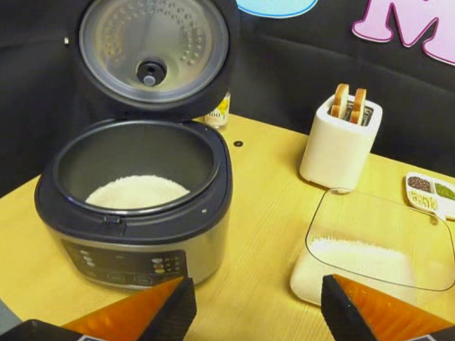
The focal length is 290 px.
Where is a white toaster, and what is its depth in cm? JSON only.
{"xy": [340, 138], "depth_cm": 50.6}
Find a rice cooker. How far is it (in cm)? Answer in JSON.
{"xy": [135, 209], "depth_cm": 24.2}
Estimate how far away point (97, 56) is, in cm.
33.1
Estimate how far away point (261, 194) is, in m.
0.530
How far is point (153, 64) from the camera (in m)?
0.353
